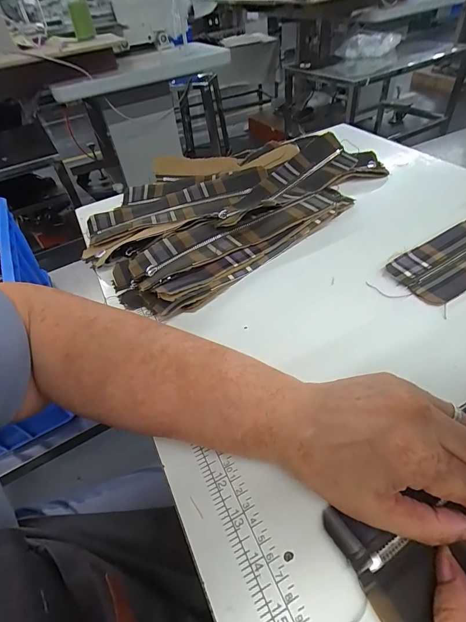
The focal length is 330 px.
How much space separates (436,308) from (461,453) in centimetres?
16.9

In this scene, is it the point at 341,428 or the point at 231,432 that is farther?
the point at 231,432

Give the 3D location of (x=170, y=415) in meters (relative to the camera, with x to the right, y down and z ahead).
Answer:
(-0.042, 0.071, 0.224)

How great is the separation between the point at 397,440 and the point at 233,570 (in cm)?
12.1

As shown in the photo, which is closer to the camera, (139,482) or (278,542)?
(278,542)

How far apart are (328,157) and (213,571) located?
49.8 centimetres

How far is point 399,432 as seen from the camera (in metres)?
0.168

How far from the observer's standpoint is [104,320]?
24.7 cm

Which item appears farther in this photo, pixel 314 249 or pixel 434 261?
pixel 314 249

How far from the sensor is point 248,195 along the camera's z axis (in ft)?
1.518

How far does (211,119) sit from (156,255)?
2520mm

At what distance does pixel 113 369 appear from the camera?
0.230 m

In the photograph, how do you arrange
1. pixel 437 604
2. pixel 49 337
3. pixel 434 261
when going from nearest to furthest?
pixel 437 604, pixel 49 337, pixel 434 261

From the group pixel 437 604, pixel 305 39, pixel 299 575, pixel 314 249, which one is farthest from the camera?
pixel 305 39

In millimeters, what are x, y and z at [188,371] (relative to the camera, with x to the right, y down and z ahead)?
(-30, 41, 225)

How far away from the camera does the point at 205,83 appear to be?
1.889 m

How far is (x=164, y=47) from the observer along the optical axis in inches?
57.08

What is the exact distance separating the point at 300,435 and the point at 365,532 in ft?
0.223

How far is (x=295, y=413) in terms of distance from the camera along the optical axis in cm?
20.6

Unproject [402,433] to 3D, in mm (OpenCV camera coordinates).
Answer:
(86, 62, 167)

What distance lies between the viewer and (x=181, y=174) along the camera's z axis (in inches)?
20.59

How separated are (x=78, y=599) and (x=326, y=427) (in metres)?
0.236

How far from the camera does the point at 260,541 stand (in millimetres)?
200
